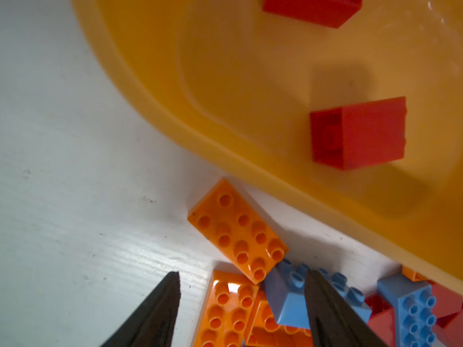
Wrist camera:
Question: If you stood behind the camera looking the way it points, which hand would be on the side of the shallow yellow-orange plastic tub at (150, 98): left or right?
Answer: left

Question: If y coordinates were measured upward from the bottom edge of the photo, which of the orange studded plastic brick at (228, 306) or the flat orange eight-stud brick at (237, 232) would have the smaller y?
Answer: the orange studded plastic brick

